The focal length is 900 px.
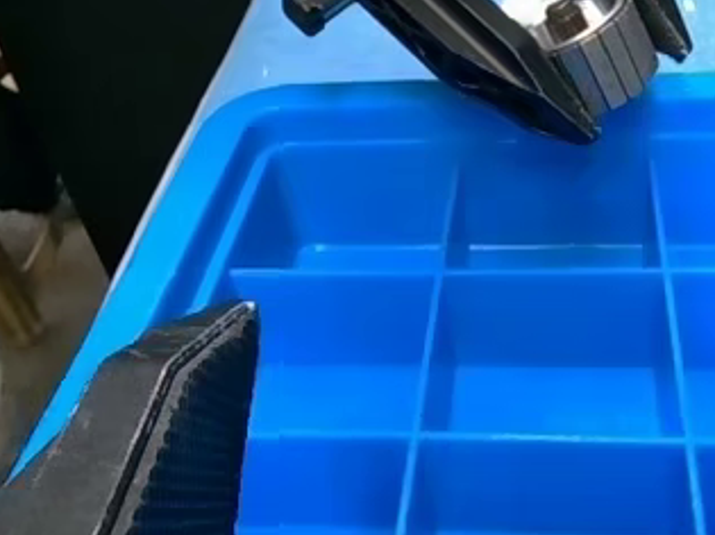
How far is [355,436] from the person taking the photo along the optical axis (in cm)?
18.3

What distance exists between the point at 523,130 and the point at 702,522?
0.105 m

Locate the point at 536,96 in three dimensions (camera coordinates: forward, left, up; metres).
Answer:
(0.202, -0.041, 0.039)

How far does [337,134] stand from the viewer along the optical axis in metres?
0.237

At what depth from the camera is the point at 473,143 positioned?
230mm

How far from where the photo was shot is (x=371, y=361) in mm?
220

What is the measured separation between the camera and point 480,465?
0.181 metres

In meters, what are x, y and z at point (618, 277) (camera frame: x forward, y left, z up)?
(0.197, -0.058, -0.002)

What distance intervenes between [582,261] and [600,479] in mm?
73

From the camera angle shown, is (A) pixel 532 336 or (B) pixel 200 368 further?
(A) pixel 532 336

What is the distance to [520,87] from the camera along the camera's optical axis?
0.665ft

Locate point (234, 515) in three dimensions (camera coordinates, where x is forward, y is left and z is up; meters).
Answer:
(0.091, 0.012, -0.025)

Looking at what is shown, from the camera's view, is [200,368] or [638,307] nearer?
[200,368]

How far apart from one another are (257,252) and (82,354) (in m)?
0.064

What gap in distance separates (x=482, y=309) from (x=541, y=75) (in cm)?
5.6

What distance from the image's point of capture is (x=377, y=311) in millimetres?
212

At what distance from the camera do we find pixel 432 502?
18.6cm

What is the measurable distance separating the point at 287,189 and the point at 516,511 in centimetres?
10.8

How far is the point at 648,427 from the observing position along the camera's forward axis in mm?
198

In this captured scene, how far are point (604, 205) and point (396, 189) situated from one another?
5.6cm
